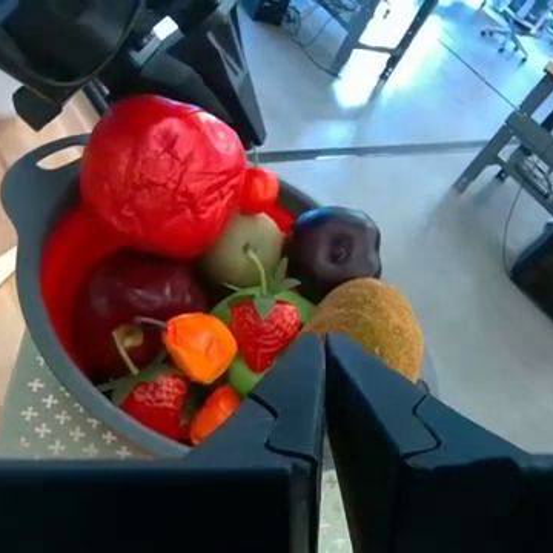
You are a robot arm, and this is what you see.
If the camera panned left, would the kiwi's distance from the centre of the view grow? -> yes
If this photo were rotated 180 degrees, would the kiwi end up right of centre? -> no
